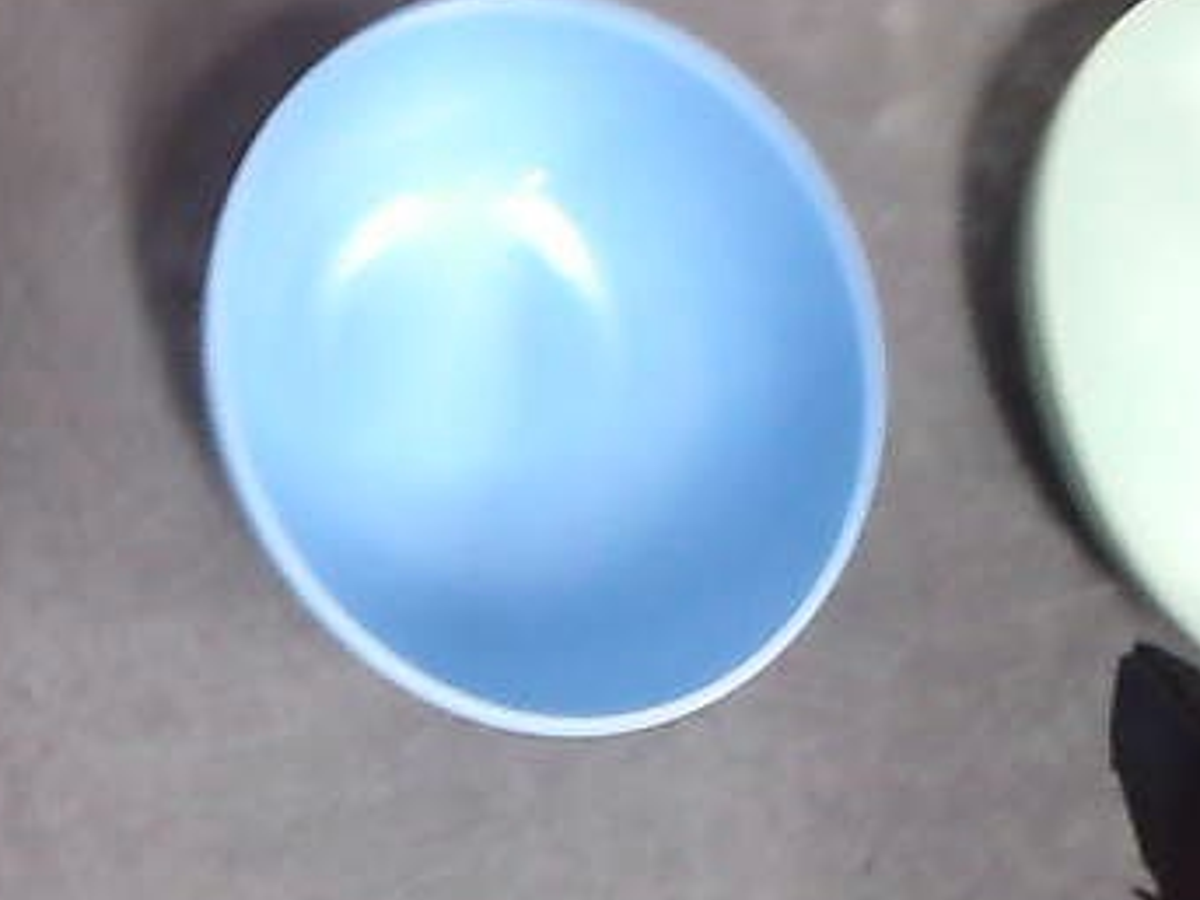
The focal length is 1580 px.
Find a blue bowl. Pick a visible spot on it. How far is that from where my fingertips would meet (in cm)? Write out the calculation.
Where the fingertips would meet: pixel (546, 699), depth ≈ 12.3 cm
Blue bowl: pixel (551, 383), depth ≈ 34.3 cm
Forward = object depth - fingertip depth = 34.3 - 12.3 = 22.0 cm
Right of the fingertips ≈ 0.3 cm
Down from the fingertips ≈ -1.5 cm
Distance = √(forward² + right² + down²) = √(22.0² + 0.3² + (-1.5)²) = 22.1 cm
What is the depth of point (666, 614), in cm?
31.7
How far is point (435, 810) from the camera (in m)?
0.318
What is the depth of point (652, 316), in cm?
34.7
